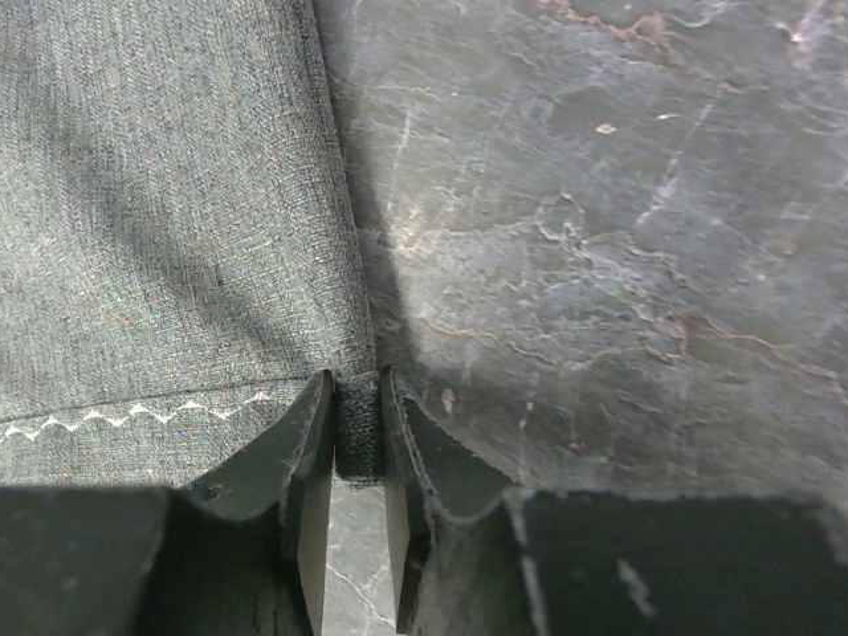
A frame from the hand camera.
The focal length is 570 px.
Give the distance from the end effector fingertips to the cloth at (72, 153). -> 12.9cm
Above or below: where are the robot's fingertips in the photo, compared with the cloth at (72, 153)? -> below
